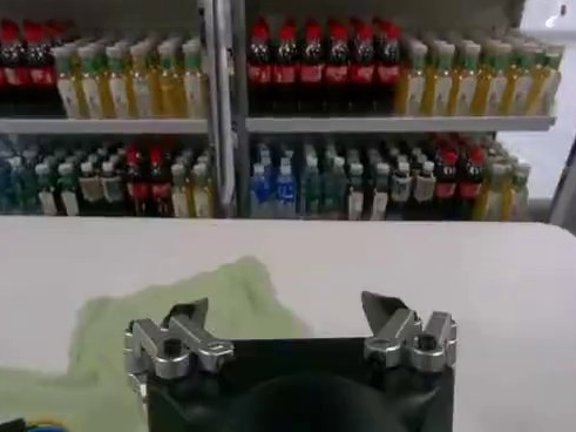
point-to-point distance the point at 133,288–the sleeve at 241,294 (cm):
10
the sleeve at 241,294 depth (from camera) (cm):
35
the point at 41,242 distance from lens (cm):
43
